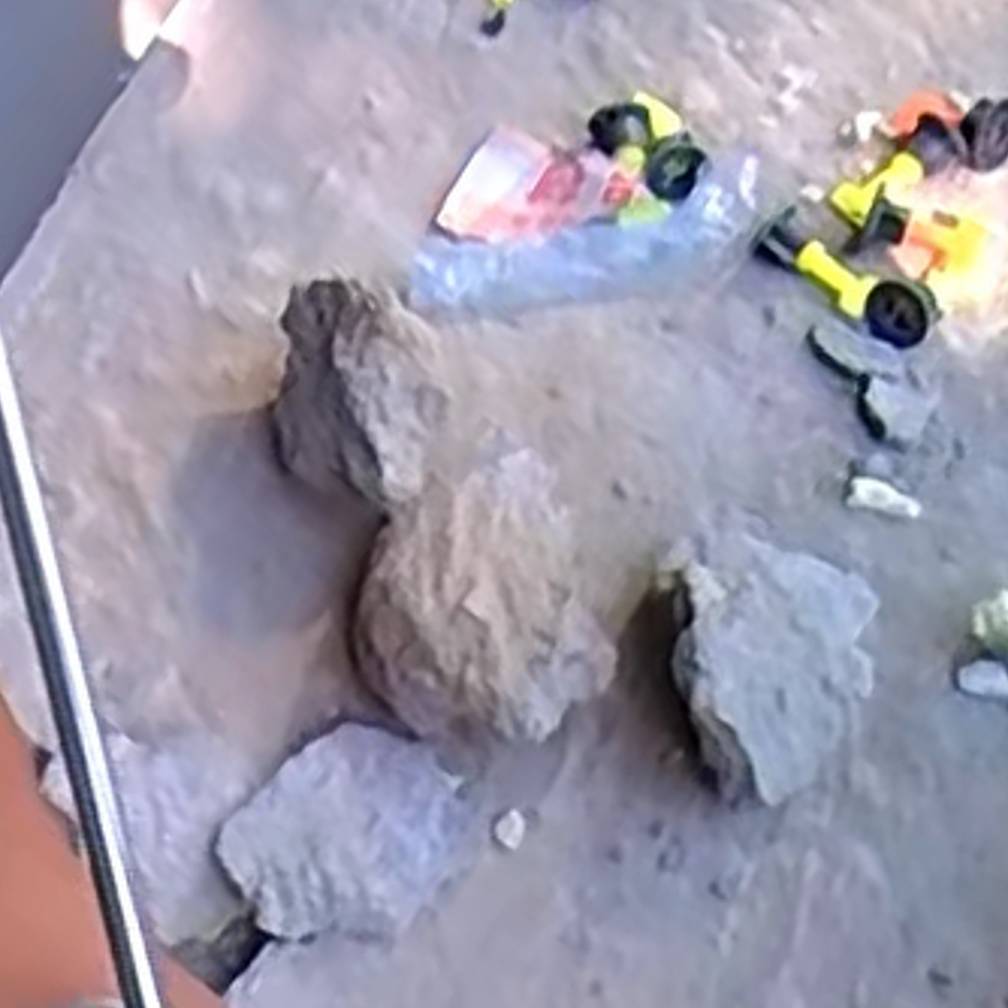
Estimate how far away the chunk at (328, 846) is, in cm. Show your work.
Opposite edges: (259, 929), (435, 753)
Actual span ~ 9.2 cm
Span in the image = sqrt((435 - 259)**2 + (929 - 753)**2) = 249 px
Focal length ~ 1790 px
Depth = focal length * actual span / span in the image = 1790 * 9.2 / 249 = 66.1 cm
